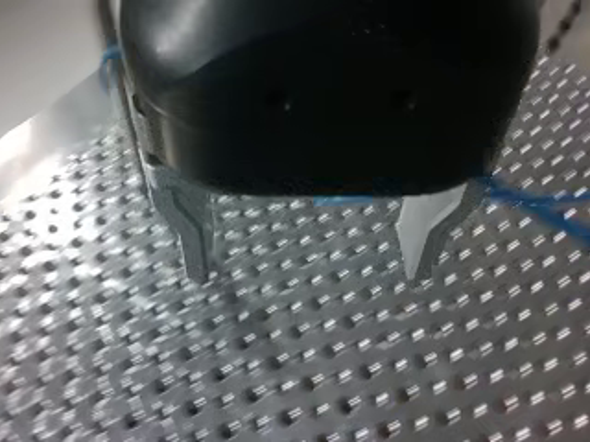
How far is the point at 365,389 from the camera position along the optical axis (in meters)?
0.27

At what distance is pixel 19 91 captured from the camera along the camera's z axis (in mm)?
423

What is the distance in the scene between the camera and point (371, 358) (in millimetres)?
277

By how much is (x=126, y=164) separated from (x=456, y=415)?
247mm

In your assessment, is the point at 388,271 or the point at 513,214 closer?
the point at 388,271

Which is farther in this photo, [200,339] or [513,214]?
[513,214]

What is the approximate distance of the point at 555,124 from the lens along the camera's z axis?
388 mm

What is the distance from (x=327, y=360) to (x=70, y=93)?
0.28 metres

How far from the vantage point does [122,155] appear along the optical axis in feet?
1.21

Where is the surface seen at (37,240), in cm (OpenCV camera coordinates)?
(-15.1, 1.1, 32.3)

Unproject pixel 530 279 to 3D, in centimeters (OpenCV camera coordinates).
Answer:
(12.6, 3.1, 30.8)

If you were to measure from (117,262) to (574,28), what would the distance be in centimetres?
39.4

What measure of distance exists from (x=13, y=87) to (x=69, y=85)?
1.66 inches

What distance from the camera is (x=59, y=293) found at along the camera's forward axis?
0.30 meters

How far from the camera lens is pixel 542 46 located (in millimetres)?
446

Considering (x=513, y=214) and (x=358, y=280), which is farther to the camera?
(x=513, y=214)

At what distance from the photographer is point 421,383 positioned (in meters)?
0.27

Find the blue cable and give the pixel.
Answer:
(566, 221)
